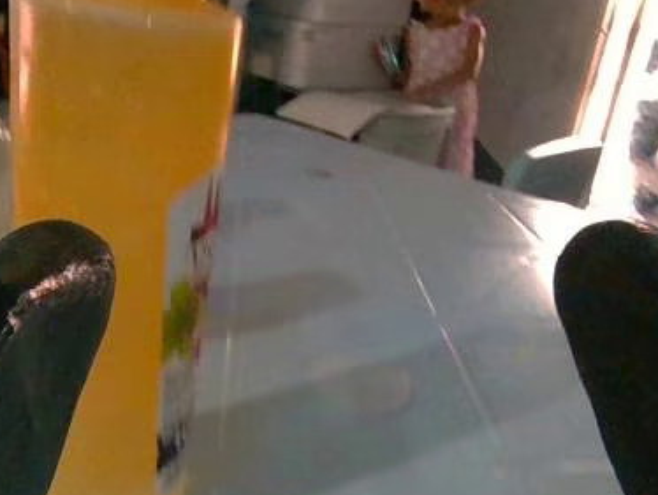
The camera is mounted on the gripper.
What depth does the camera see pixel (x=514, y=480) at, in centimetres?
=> 26.8 centimeters
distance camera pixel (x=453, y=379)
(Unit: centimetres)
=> 32.8 centimeters
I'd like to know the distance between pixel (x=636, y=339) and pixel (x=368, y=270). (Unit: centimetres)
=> 34.2 centimeters
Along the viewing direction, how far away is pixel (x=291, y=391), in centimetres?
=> 29.4 centimeters
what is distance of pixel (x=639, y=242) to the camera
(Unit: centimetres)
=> 9.4 centimeters
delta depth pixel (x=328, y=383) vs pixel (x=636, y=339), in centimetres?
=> 21.9 centimeters
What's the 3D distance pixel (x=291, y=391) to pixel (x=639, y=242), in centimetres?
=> 21.7 centimeters
